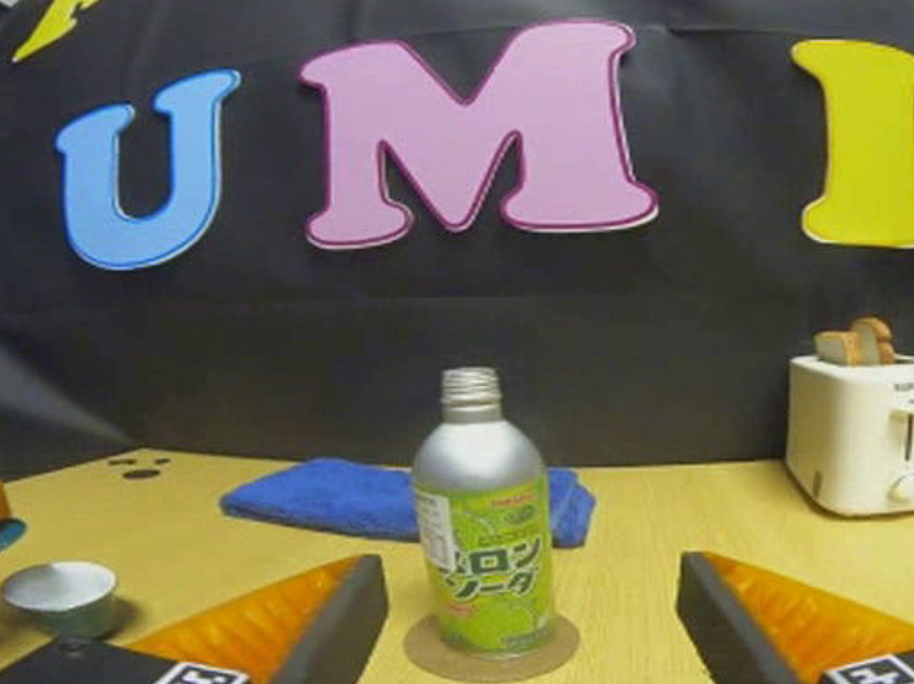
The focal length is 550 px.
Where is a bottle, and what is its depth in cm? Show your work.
Location: (479, 473)
Endpoints: (417, 515), (547, 508)
Size in pixels = √((547 − 417)² + (515 − 508)²) = 130 px
Actual size ≈ 5.9 cm
Depth = focal length × actual size / size in pixels = 550 × 5.9 / 130 = 25.0 cm
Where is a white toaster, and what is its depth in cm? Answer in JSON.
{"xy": [873, 410], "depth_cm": 37.2}
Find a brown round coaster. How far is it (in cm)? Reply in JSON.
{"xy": [439, 659], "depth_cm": 26.1}
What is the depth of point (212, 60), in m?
0.449
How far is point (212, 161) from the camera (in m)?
0.488
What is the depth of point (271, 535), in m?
0.418
